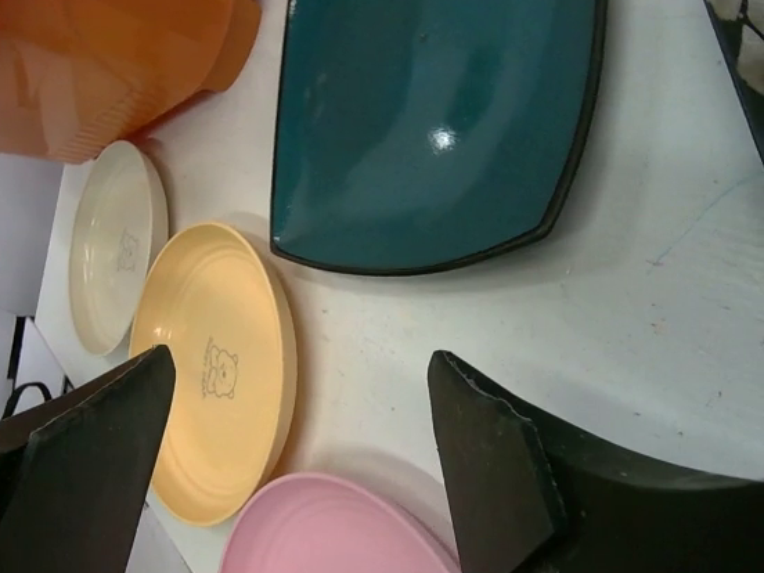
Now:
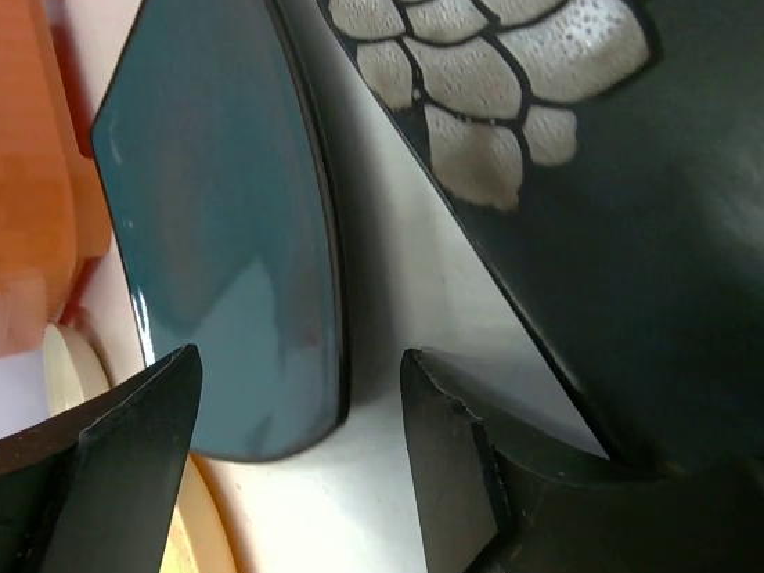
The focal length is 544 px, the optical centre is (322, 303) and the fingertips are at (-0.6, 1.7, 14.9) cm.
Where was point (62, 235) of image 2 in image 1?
[187, 52]
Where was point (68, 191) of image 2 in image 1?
[227, 17]
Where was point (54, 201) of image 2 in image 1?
[201, 16]
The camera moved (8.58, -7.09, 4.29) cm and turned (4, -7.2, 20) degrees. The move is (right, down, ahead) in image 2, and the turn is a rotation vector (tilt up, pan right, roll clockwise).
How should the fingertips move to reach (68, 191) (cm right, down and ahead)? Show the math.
In image 1: (227, 17)
Lens distortion: small
With the camera's turn undone = (227, 17) rotated by (-4, 7.2, -20) degrees = (216, 104)
Parallax in x = 216 - 68 = 148 px
Pixels from centre = 216 - 322 = -106 px
Depth = (focal length × move right - pixels from centre × move ahead) / parallax = (544 × 8.58 - (-106) × 4.29) / 148 = (4667.52 - (-454.74)) / 148 = 5122.26 / 148 = 34.6 cm
Right of the camera ≈ -16.3 cm
Down from the camera ≈ -7.2 cm
From the fingertips = (right, down, depth) - fingertips = (-16.3, -7.2, 34.6) - (-0.6, 1.7, 14.9) = (-15.7, -8.9, 19.7) cm
Would the fingertips close on that exact spot? no
